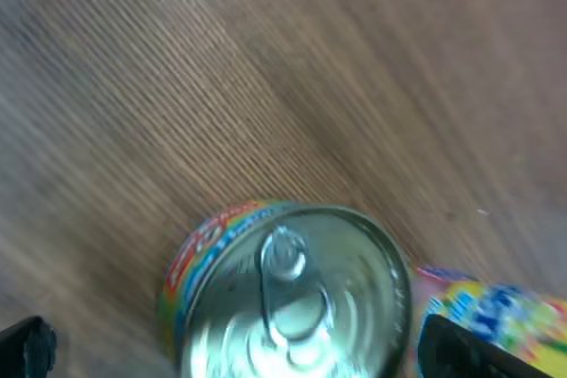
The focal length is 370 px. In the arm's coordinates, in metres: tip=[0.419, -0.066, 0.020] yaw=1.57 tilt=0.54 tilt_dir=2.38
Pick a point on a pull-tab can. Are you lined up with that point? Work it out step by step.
Pull-tab can: pixel (287, 307)
Going straight down, the gripper lands at: (195, 297)
Offset right in the image ~ 0.017 m
Offset up in the image ~ 0.005 m (measured in the arm's xy plane; from this camera angle, the point appears below the landing spot)
Image right, in the arm's axes = (cos(yaw), sin(yaw)) = (cos(1.57), sin(1.57)) = (0.001, 1.000)
Image up, in the arm's axes = (-sin(yaw), cos(yaw)) = (-1.000, 0.001)
Move = offset right * image right + offset up * image up = 0.017 * (0.001, 1.000) + 0.005 * (-1.000, 0.001) = (-0.005, 0.017) m
Target = tip + move = (0.419, -0.066) + (-0.005, 0.017) = (0.414, -0.049) m
Distance to move = sqrt((-0.005)**2 + 0.017**2) = 0.018 m
Lined up (within 0.02 m)? 0.018 < 0.02, so yes
